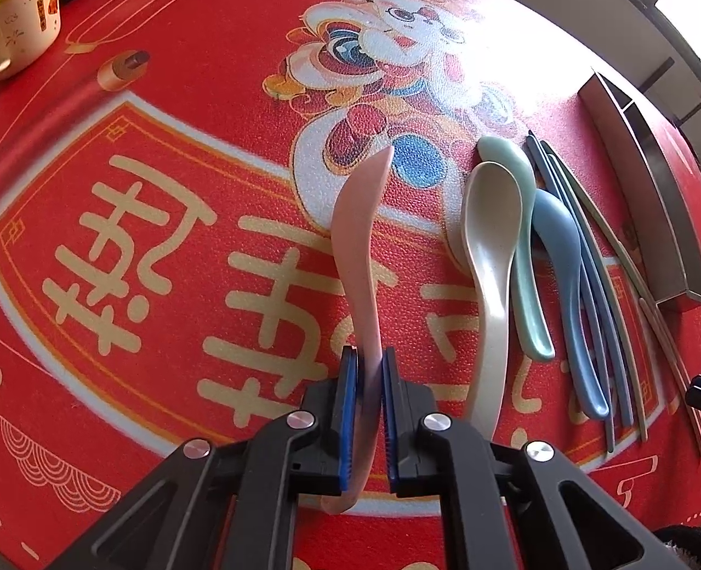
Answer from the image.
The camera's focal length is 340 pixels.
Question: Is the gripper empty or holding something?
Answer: It is holding a pink utensil.

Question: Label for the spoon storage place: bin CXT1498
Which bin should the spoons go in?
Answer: Bin CXT1498

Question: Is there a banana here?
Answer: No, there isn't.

Question: what is distance between the spot at pixel [627, 251] and the spot at pixel [511, 91]
[inches] Return JSON.
Answer: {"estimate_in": 6.7}

Question: please estimate depth for the mint spoon near [525, 288]
[inches] Return JSON.
Answer: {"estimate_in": 6.1}

Question: Determine the distance from the pink spoon near [359, 255] to the beige spoon near [490, 255]. [inches] Return JSON.
Answer: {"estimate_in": 2.8}

Question: Report the depth value at the red tablecloth near [151, 135]. [inches] Return JSON.
Answer: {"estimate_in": 5.6}

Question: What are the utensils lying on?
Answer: A red patterned tablecloth

